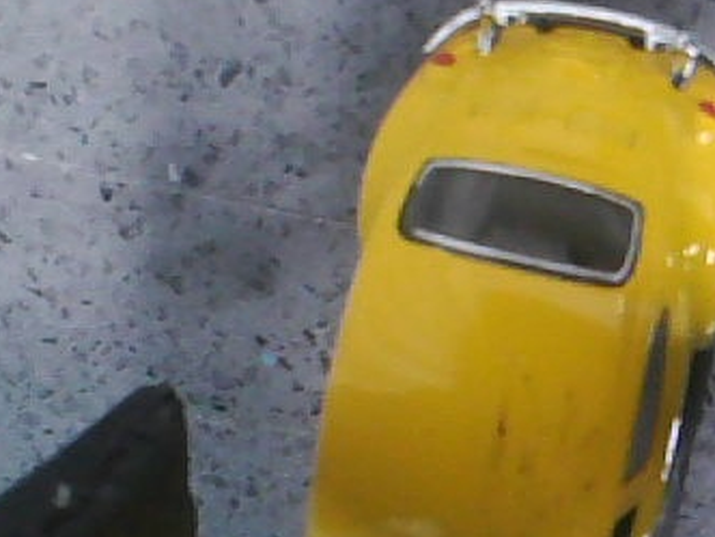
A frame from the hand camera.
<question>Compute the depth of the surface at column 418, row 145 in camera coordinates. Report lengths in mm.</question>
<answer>125 mm.</answer>
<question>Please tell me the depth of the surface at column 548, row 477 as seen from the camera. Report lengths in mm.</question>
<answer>114 mm.</answer>
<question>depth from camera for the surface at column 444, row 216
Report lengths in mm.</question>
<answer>119 mm.</answer>
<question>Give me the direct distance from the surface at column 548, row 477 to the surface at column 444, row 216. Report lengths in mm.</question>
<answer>31 mm.</answer>
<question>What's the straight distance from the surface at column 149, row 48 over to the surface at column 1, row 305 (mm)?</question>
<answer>51 mm.</answer>
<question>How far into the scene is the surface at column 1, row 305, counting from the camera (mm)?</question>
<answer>180 mm.</answer>
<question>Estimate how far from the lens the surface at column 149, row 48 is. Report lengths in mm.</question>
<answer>160 mm.</answer>
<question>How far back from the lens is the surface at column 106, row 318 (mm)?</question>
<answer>173 mm.</answer>
